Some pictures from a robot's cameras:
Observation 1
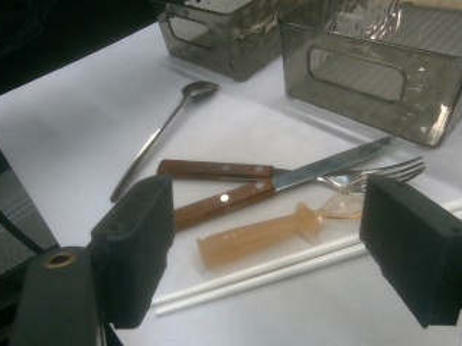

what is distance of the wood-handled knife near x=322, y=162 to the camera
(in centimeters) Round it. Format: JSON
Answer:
{"result_cm": 24}
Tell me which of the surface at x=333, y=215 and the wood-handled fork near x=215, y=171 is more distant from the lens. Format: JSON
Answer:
{"result": "wood-handled fork near x=215, y=171"}
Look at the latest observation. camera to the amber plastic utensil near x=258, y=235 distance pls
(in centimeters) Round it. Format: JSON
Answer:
{"result_cm": 20}
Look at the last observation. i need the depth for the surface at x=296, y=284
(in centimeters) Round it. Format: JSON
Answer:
{"result_cm": 19}
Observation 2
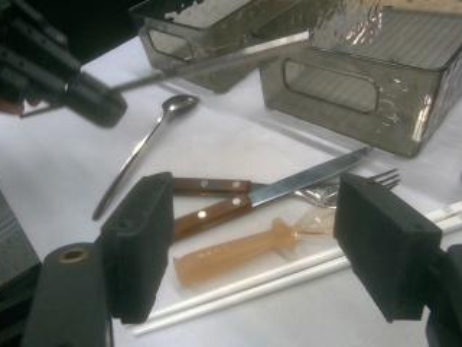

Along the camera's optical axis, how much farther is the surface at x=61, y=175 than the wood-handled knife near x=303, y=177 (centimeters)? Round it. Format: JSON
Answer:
{"result_cm": 7}
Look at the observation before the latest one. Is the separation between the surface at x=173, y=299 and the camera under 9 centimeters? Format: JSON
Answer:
{"result": false}
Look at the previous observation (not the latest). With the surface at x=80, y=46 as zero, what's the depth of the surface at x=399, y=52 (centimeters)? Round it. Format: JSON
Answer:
{"result_cm": -98}
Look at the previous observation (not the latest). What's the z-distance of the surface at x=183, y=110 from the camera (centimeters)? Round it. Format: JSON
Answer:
{"result_cm": 34}
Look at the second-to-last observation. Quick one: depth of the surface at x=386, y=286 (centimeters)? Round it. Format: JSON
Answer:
{"result_cm": 18}
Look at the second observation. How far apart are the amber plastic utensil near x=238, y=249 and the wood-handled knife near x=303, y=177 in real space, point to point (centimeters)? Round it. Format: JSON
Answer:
{"result_cm": 8}
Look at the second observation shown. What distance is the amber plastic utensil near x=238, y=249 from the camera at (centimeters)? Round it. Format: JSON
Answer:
{"result_cm": 20}
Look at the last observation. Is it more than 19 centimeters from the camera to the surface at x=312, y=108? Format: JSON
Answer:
{"result": true}
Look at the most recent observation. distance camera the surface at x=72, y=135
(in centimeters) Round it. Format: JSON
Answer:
{"result_cm": 36}
